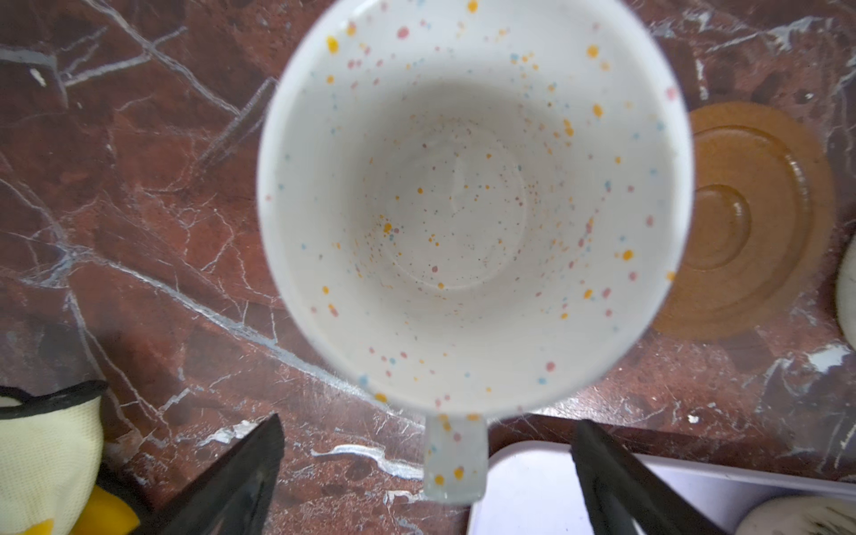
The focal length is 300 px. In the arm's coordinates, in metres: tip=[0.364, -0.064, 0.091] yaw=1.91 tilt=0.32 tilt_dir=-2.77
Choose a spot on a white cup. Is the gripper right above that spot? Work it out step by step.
White cup: pixel (477, 151)
Where the gripper would land: (426, 436)
Offset right in the image ≈ 0.024 m
Offset up in the image ≈ 0.093 m
Image right, in the arm's axes = (cos(yaw), sin(yaw)) = (cos(1.91), sin(1.91)) = (-0.333, 0.943)
Image up, in the arm's axes = (-sin(yaw), cos(yaw)) = (-0.943, -0.333)
Move = offset right × image right + offset up × image up = 0.024 × (-0.333, 0.943) + 0.093 × (-0.943, -0.333) = (-0.096, -0.008) m
New position = tip + move = (0.364, -0.064) + (-0.096, -0.008) = (0.268, -0.072) m
Distance to move = √((-0.096)² + (-0.008)²) = 0.096 m
Lined up (within 0.02 m)? 0.096 ≥ 0.02, so no
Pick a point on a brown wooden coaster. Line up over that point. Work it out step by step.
Brown wooden coaster: pixel (765, 203)
Where the gripper would land: (426, 436)
Offset right in the image ≈ 0.168 m
Offset up in the image ≈ 0.070 m
Image right, in the arm's axes = (cos(yaw), sin(yaw)) = (cos(1.91), sin(1.91)) = (-0.333, 0.943)
Image up, in the arm's axes = (-sin(yaw), cos(yaw)) = (-0.943, -0.333)
Move = offset right × image right + offset up × image up = 0.168 × (-0.333, 0.943) + 0.070 × (-0.943, -0.333) = (-0.122, 0.135) m
New position = tip + move = (0.364, -0.064) + (-0.122, 0.135) = (0.242, 0.071) m
Distance to move = √((-0.122)² + 0.135²) = 0.182 m
Lined up before moving (within 0.02 m)? 0.182 ≥ 0.02, so no
